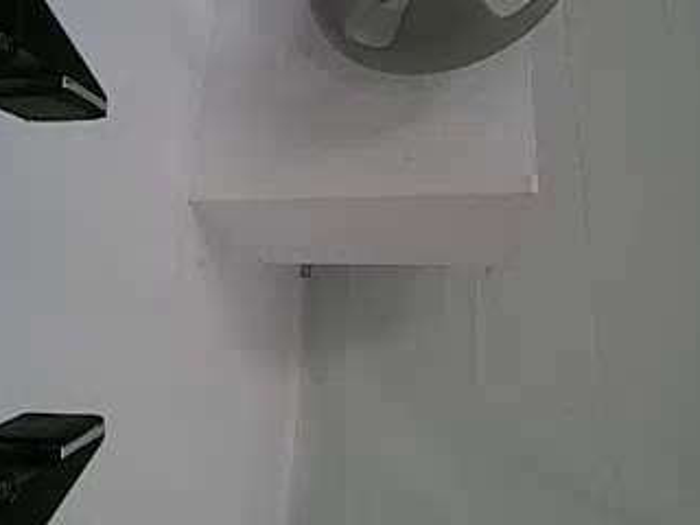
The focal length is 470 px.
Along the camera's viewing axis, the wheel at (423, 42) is 469 millimeters out.
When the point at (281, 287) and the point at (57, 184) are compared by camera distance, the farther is the point at (281, 287).
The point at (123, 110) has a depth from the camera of 454 millimeters.
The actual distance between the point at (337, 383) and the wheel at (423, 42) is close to 745 millimeters.
